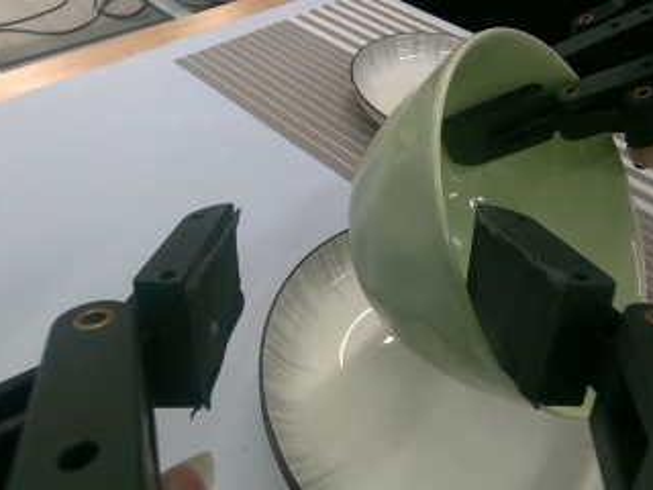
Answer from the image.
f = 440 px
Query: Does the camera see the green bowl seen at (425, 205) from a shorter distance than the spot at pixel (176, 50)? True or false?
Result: True.
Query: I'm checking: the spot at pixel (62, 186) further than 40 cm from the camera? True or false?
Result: False.
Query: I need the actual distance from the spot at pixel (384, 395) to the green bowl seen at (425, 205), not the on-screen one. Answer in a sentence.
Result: I get 13.4 cm.
